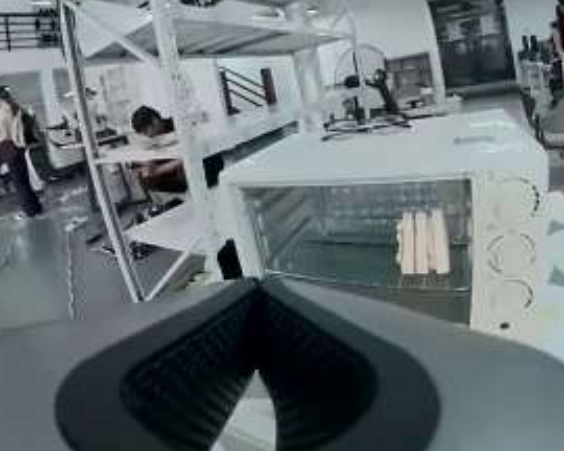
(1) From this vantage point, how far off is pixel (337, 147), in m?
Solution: 0.470
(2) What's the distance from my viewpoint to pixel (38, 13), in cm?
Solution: 441.6
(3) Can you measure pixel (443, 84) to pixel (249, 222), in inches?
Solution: 214.7
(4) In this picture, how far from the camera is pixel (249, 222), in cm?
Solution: 50.4
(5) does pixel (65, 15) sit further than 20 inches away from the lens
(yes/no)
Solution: yes
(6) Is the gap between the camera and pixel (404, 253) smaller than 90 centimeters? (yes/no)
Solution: yes
